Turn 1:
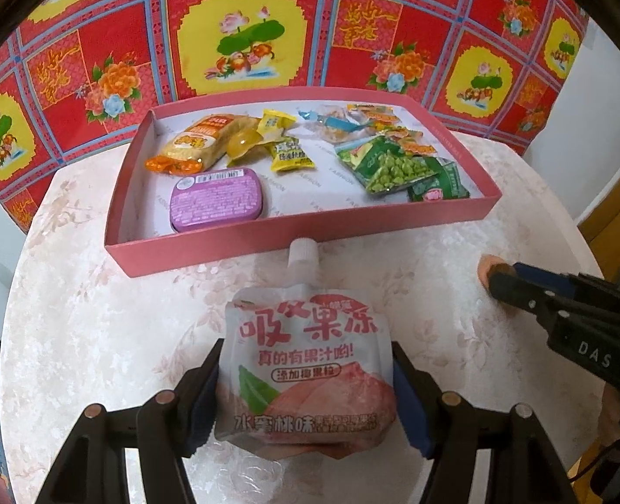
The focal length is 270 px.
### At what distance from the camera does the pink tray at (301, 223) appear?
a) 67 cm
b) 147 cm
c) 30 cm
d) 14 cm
d

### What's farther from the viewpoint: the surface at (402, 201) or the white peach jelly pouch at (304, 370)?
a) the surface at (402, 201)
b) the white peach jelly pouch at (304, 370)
a

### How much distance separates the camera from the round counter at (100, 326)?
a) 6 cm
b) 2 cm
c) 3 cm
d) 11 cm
d

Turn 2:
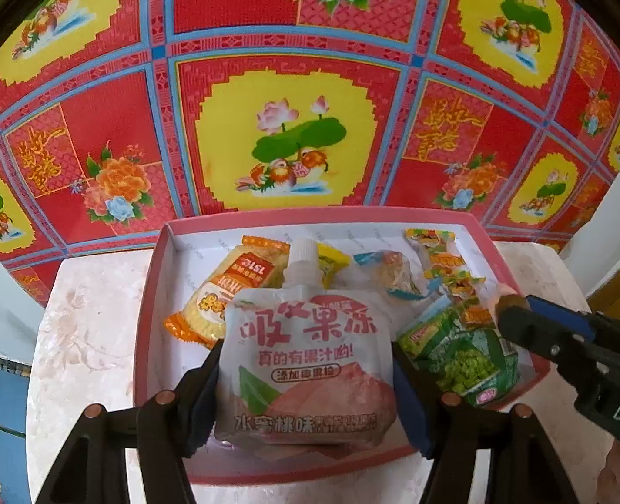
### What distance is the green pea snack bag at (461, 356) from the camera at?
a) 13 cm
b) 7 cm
a

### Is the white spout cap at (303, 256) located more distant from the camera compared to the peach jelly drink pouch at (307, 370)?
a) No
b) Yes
b

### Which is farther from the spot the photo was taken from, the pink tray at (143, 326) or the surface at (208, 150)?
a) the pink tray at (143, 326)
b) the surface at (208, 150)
b

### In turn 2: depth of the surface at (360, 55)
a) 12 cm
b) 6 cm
a

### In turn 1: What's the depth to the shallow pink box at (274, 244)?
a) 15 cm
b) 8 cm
a

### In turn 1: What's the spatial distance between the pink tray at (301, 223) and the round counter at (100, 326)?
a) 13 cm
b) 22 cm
a

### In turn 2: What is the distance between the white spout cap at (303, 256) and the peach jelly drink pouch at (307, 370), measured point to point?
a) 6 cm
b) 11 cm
a

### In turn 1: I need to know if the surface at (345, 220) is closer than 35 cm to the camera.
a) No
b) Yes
b

